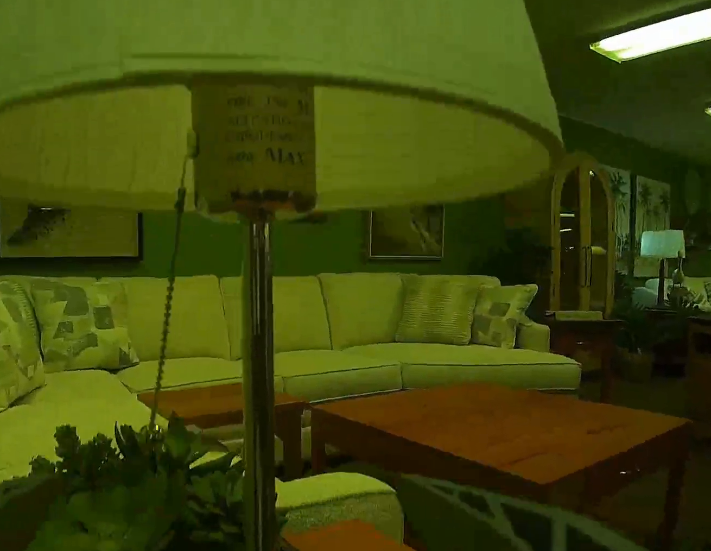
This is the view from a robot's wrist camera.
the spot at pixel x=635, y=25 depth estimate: 134.8 in
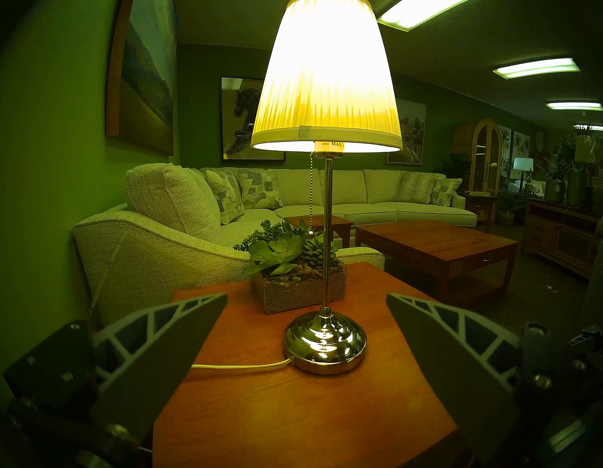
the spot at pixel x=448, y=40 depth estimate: 93.2 in
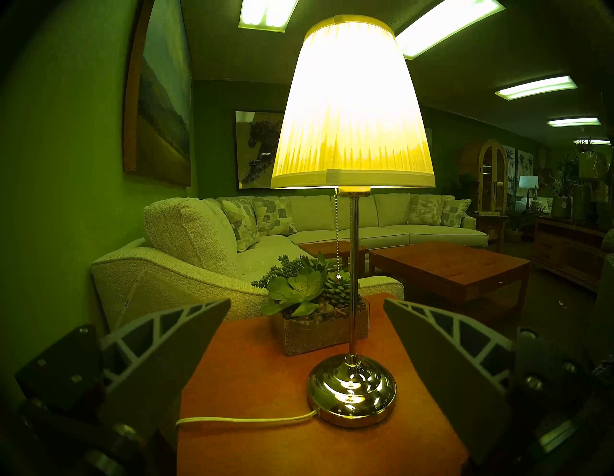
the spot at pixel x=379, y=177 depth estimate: 8.6 in
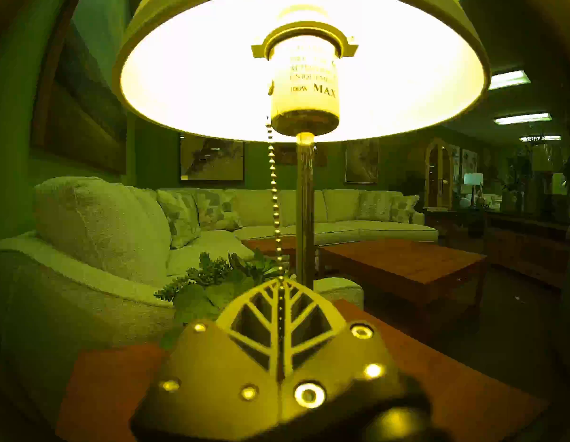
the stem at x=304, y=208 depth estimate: 5.9 in
